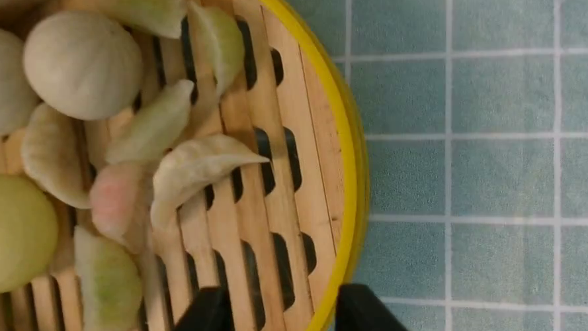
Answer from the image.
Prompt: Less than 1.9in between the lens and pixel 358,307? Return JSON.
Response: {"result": false}

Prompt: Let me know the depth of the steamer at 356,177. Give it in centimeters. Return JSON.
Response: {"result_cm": 22.9}

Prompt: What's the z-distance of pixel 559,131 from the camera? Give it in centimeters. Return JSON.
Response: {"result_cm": 28.0}

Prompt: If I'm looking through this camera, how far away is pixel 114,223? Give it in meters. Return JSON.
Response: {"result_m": 0.262}

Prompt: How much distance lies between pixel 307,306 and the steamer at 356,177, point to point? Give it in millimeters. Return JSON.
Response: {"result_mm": 70}

